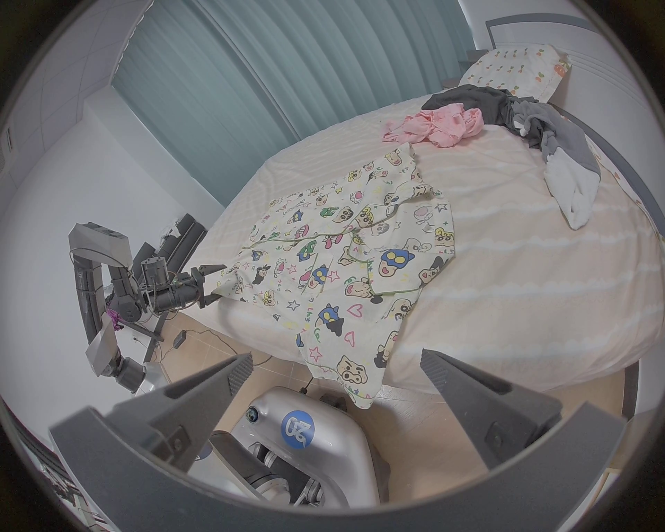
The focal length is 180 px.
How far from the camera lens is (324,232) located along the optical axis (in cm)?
39.2

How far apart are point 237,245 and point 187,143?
211.5cm

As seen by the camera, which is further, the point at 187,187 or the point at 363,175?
the point at 187,187

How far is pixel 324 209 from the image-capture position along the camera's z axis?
45.2cm

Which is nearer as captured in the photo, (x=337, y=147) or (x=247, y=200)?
(x=337, y=147)

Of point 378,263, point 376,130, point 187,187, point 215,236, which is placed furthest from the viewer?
point 187,187

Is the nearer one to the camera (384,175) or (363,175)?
(384,175)

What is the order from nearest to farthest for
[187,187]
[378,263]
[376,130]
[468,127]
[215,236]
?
[378,263] → [468,127] → [376,130] → [215,236] → [187,187]

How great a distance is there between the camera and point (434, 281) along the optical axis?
23.1 centimetres

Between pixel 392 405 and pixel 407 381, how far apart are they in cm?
44.0

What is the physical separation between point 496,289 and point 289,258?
0.391 meters

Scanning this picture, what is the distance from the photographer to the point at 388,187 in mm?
370

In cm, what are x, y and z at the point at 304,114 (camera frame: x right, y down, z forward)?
(-23.8, -132.8, 127.5)

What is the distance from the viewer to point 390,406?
1.646 ft

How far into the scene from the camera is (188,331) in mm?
1331

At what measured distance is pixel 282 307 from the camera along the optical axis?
344 millimetres

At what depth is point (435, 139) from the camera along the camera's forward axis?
1.288 feet

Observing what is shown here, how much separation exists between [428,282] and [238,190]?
8.253 ft

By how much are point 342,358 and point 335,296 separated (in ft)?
0.328

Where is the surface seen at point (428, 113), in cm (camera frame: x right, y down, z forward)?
(28.4, -44.7, 38.5)

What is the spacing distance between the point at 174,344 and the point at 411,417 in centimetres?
195.8

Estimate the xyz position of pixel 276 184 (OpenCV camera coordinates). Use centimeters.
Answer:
(-27.9, -41.5, 83.8)

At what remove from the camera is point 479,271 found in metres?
0.204
